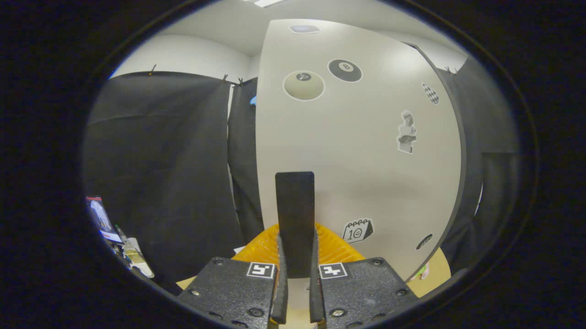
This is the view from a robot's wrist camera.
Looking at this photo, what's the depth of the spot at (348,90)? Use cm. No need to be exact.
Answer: 18
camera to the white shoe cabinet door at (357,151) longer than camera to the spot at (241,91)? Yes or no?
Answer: no
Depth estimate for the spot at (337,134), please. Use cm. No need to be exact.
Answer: 18
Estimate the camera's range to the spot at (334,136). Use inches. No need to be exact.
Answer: 7
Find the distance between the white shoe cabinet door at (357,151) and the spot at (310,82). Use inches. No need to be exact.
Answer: 5
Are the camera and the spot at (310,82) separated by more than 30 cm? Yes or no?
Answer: no
